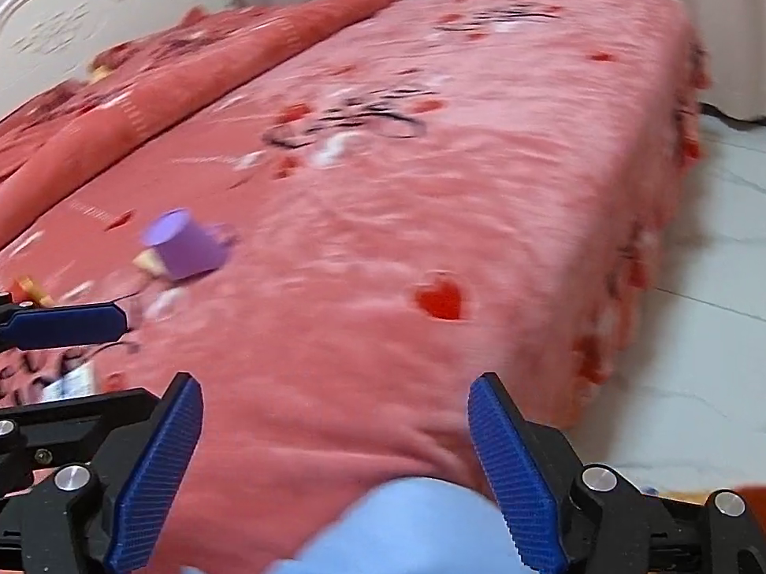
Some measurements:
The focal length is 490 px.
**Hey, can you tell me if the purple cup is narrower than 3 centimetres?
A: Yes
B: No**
B

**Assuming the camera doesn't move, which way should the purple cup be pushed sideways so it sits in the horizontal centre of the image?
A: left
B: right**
B

